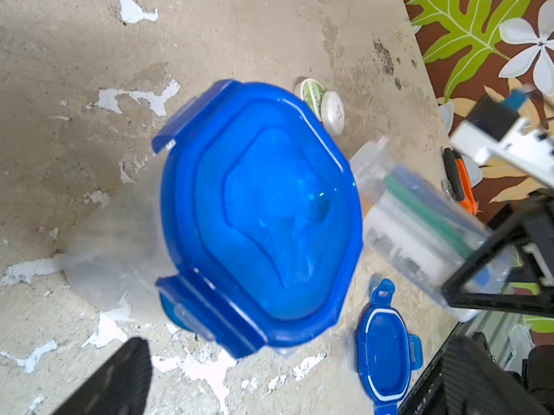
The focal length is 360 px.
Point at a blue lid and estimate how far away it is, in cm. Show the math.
Location: (258, 191)
Edges: (254, 83), (262, 346)
Span in pixels = sqrt((262 - 254)^2 + (346 - 83)^2) = 263 px
Real span ≈ 7.9 cm
Depth = focal length * real span / span in pixels = 360 * 7.9 / 263 = 10.8 cm
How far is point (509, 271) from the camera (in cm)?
28.4
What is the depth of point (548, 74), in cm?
61.3
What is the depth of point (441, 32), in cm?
72.5
